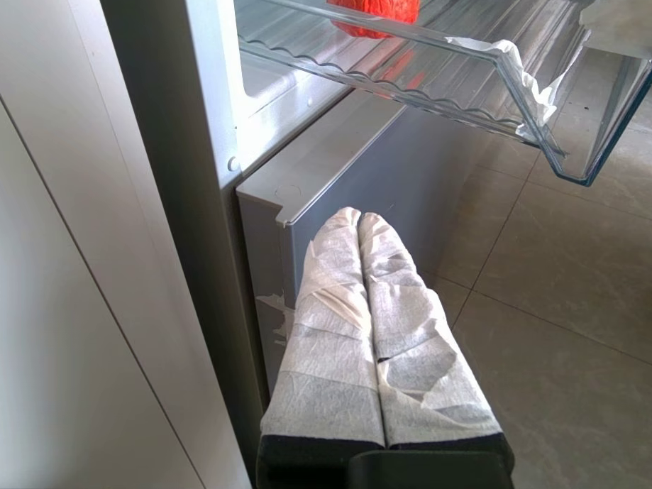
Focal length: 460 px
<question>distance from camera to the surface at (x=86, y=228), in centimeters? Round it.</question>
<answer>27 cm.</answer>
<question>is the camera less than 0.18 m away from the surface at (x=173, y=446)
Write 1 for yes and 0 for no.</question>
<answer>0</answer>
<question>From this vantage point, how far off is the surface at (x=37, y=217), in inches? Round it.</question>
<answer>9 in.</answer>
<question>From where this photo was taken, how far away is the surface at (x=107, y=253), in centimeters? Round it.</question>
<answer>29 cm.</answer>
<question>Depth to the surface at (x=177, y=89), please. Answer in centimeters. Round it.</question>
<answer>28 cm.</answer>
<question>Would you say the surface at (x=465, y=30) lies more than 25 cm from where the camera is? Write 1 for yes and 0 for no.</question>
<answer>1</answer>
